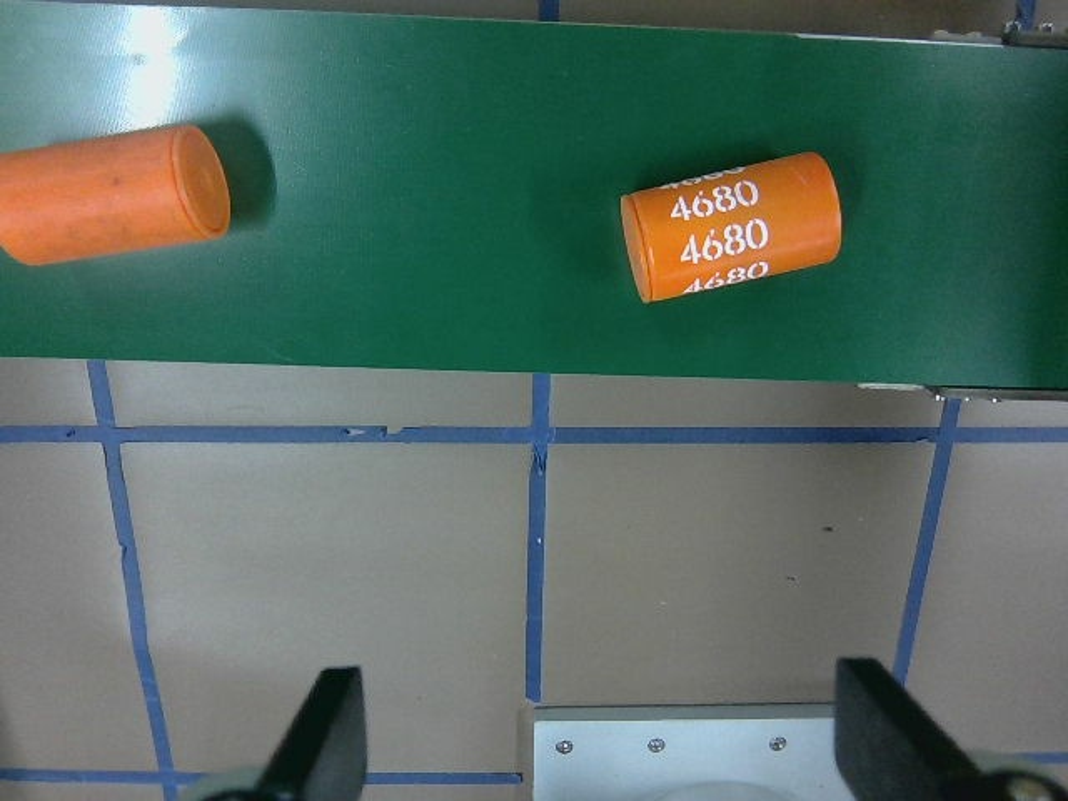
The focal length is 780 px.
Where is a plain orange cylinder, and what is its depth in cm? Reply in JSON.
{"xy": [142, 191], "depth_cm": 29.9}
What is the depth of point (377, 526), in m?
0.463
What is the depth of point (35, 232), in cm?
30.7
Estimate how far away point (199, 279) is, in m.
0.344
